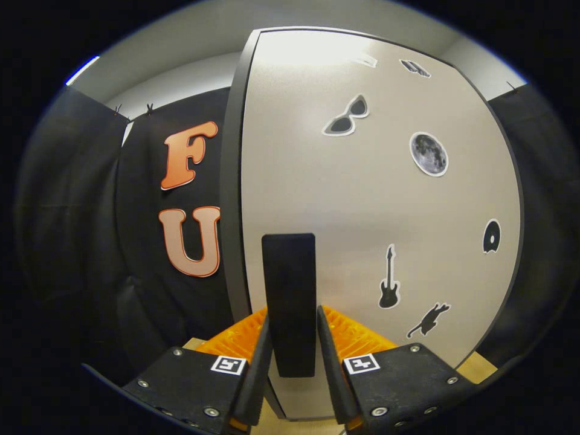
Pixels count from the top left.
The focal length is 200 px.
viewer distance to the spot at pixel <174, 295> = 67 cm.
camera-nearest of the spot at pixel <164, 246> and the spot at pixel <345, 90> = The spot at pixel <345, 90>.
camera range to the spot at pixel <306, 125> = 14 cm.
the spot at pixel <174, 295> ↔ the spot at pixel <174, 310> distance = 9 cm.
the spot at pixel <174, 310> distance to camera = 66 cm.
the spot at pixel <175, 306> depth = 67 cm.
